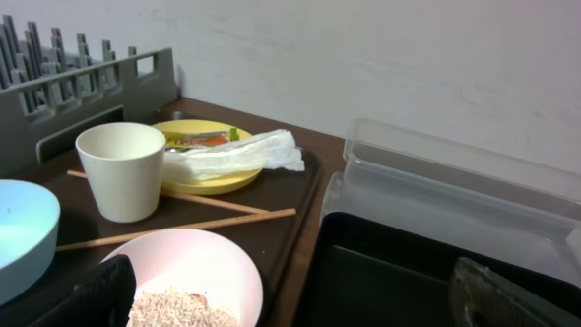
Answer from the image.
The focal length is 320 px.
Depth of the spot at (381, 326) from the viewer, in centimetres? It's roughly 27.7 centimetres from the lens.
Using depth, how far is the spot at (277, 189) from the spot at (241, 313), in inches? About 7.9 inches.
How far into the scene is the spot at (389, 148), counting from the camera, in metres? Around 0.433 metres.
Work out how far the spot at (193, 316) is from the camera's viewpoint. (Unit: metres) 0.244 metres from the camera.
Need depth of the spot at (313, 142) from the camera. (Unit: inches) The depth is 22.6 inches.
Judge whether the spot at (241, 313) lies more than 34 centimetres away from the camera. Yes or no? no
